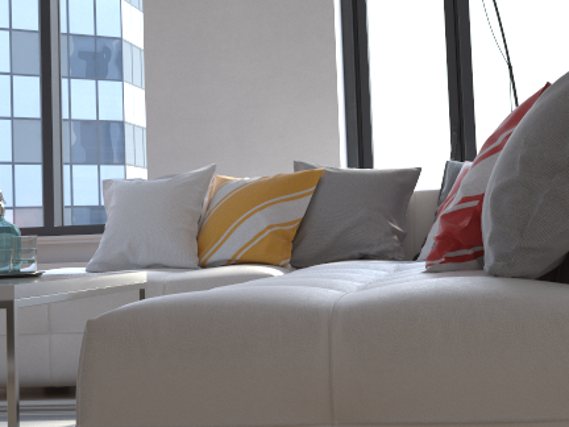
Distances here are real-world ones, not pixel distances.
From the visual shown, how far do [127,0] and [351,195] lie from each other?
7.98ft

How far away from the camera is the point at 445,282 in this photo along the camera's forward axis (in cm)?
198

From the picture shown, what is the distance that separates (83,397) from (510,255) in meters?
0.78

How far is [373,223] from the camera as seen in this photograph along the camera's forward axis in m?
4.63

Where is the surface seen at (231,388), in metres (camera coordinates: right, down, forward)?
(-0.08, 0.27, 1.84)

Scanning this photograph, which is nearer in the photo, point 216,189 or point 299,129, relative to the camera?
point 216,189

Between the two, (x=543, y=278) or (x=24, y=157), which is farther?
(x=24, y=157)

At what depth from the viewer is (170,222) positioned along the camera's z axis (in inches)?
186

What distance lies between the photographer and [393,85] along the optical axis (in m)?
6.28

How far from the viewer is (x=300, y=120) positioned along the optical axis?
5.88m

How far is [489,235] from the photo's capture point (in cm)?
215

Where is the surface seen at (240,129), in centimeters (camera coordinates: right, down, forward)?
(-22, -43, 593)

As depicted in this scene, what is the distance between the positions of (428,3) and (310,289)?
4.43 m

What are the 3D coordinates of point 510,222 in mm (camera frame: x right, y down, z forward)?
(412, 15, 2124)

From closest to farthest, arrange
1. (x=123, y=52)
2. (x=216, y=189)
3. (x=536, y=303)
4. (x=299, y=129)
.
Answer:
(x=536, y=303)
(x=216, y=189)
(x=299, y=129)
(x=123, y=52)

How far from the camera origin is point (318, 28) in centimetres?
588

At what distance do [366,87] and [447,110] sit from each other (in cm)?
45

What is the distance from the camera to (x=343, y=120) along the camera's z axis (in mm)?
6051

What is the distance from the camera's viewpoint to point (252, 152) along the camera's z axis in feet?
19.4

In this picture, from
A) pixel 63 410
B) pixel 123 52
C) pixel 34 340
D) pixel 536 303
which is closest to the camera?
pixel 536 303

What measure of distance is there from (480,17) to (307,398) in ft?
15.4

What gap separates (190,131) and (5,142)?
4.14 feet

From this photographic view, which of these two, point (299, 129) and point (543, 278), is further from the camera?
point (299, 129)
